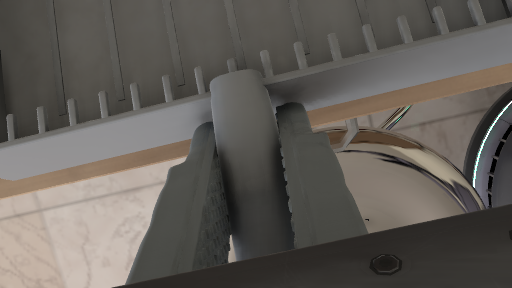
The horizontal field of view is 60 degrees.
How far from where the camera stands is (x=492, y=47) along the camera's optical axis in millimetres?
170

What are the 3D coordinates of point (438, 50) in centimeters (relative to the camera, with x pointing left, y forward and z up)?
(-6.6, 16.0, 3.4)

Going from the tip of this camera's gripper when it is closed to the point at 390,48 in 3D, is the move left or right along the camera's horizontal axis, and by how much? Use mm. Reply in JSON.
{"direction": "right", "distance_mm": 47}

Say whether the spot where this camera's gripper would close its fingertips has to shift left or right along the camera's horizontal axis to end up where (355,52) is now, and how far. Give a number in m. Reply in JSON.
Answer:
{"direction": "right", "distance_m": 0.046}

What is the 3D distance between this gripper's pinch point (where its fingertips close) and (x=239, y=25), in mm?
61

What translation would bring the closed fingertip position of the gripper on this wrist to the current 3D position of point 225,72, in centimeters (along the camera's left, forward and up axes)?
(1.4, 2.4, 3.2)

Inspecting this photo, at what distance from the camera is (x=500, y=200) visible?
0.752 m

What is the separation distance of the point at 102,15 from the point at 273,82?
114 mm

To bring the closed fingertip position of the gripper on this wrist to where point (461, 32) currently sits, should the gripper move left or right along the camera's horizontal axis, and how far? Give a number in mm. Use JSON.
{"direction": "right", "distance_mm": 71}

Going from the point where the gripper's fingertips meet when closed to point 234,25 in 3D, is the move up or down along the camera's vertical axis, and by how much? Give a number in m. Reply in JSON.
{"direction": "up", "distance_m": 0.054}

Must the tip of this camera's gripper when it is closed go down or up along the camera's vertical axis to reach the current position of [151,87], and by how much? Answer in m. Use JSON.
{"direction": "up", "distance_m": 0.025}

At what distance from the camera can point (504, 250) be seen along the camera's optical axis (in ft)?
0.208

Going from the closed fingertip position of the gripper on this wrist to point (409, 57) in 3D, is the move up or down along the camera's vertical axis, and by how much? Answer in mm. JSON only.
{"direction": "up", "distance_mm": 29}

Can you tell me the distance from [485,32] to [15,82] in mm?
211

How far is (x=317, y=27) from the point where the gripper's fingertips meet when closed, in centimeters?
6.4

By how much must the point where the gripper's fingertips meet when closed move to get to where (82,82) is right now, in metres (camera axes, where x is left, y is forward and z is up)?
(0.084, 0.033, 0.028)

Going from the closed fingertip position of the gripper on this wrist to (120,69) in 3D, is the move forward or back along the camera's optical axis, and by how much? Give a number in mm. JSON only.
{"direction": "forward", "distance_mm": 30}

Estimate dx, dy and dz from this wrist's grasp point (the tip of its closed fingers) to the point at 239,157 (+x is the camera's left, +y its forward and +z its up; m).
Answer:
(0.005, -0.038, -0.007)

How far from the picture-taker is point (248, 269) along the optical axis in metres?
0.074

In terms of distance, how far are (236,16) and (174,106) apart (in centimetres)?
7.4
